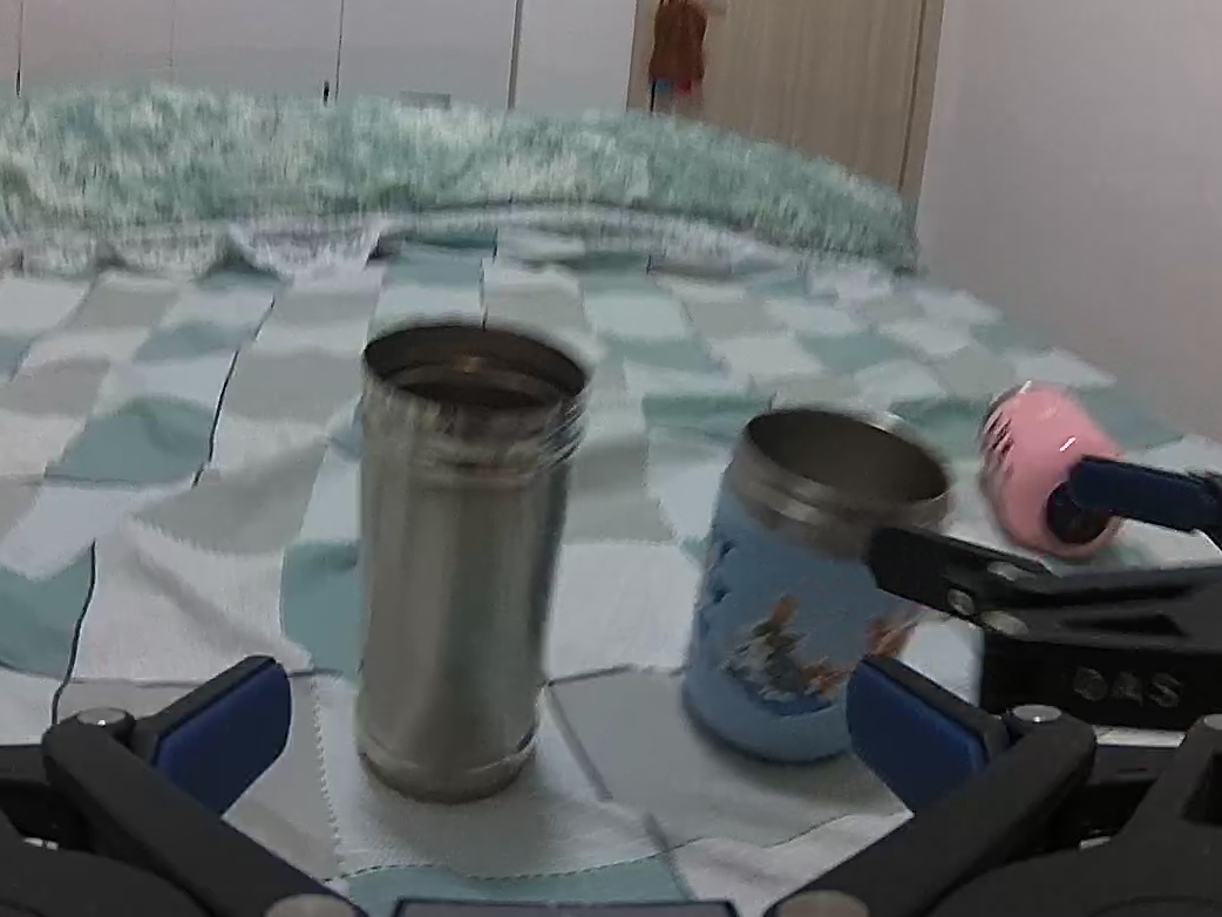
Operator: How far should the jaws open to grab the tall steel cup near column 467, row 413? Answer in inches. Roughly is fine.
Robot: 2
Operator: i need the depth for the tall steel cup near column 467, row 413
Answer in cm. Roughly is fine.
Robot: 22
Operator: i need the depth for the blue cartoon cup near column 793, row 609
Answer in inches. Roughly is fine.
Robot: 11
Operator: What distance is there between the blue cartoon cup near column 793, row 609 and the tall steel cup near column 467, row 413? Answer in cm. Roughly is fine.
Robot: 13
